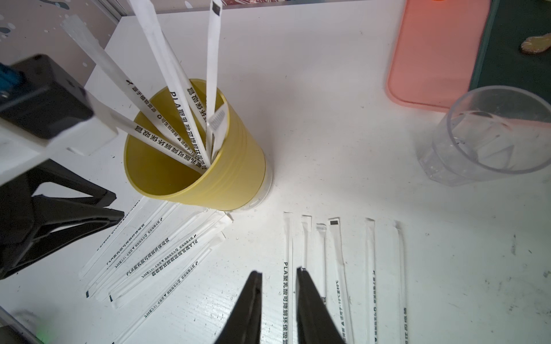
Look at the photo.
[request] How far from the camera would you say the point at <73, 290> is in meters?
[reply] 0.346 metres
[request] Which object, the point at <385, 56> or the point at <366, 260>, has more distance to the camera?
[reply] The point at <385, 56>
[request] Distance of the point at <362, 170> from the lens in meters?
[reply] 0.283 metres
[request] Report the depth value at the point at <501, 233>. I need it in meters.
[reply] 0.225 metres
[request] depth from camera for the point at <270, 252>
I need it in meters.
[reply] 0.282 metres
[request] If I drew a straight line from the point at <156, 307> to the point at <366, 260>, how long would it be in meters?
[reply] 0.321 metres
